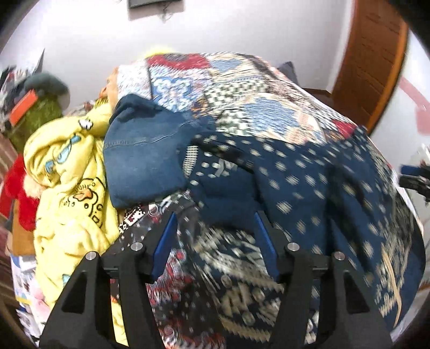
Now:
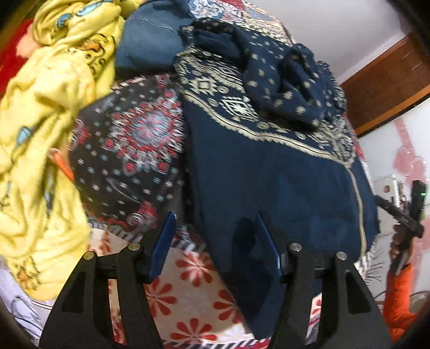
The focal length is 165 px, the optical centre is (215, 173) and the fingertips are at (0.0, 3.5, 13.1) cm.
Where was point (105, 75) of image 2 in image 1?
[108, 215]
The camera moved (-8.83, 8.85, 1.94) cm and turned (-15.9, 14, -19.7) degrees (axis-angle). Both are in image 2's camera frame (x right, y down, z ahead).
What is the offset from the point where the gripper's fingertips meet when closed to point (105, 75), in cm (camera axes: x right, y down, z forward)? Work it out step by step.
In image 1: (108, 215)
Lens distortion: too large to triangulate
Estimated depth ≈ 18.0 cm
Right of the camera ≈ -17.2 cm
Down from the camera ≈ -15.4 cm
Offset = (right, down, depth) - fingertips = (-17.2, -15.4, 18.0) - (0.0, 3.5, 13.1) = (-17.2, -18.9, 4.9) cm
Between the fingers? no
